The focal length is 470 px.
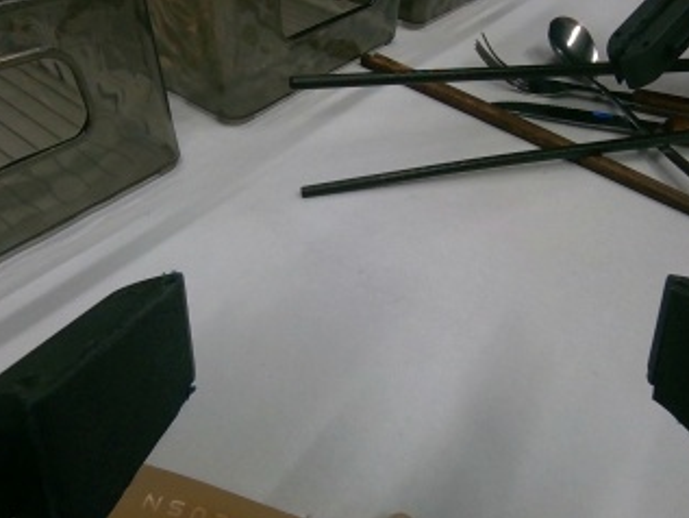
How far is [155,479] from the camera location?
121 millimetres

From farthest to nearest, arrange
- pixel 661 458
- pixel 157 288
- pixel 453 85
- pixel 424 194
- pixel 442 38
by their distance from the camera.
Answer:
pixel 442 38
pixel 453 85
pixel 424 194
pixel 661 458
pixel 157 288

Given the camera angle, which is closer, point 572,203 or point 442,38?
point 572,203

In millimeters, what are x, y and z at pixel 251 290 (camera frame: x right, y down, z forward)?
(-33, 11, 172)

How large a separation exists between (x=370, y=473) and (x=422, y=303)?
0.063 m

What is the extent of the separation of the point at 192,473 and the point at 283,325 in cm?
5.2

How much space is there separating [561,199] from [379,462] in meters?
0.152

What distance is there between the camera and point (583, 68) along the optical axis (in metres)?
0.238

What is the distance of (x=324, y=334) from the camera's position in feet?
0.530

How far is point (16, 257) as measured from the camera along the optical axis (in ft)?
0.574

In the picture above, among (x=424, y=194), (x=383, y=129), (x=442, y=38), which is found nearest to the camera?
(x=424, y=194)

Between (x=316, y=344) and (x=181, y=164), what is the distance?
11.0 cm

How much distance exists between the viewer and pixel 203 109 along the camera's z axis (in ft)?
0.798

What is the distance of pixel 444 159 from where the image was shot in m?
0.230

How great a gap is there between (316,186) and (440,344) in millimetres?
89

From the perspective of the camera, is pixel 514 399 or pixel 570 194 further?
pixel 570 194

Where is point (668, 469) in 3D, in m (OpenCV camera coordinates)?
(0.099, 0.064, 0.136)

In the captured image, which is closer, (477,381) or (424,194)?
(477,381)

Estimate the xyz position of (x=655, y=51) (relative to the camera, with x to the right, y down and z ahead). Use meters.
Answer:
(0.150, -0.101, 0.216)

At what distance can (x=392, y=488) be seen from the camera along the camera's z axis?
13.0 centimetres

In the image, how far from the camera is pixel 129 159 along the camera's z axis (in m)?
0.192

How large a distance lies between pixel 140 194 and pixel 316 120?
0.094 m

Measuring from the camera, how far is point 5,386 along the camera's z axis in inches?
2.27
